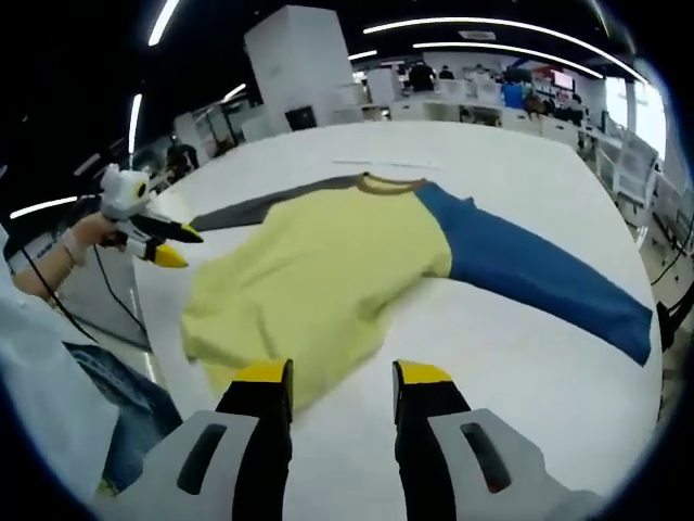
**i need the depth for the table @ (x=522, y=380)
Answer in millimeters. Digits only.**
120

**i need the depth for the surface at (x=440, y=390)
Answer in millimeters. Digits only.**
72

**i need the depth for the surface at (x=244, y=283)
Answer in millimeters. Digits only.**
278

**i need the depth for the surface at (x=455, y=321)
Answer in millimeters. Digits only.**
179

**i need the depth for the surface at (x=251, y=188)
Answer in millimeters. Digits only.**
589

**i need the depth for the surface at (x=427, y=96)
Answer in millimeters. Digits only.**
2057

**Which one is deeper in the image, the surface at (x=165, y=257) or the surface at (x=223, y=148)?**
surface at (x=223, y=148)

**How far apart are the table @ (x=522, y=380) and the surface at (x=244, y=283) in real space, point to point (millimeters)? Digits only.**
316

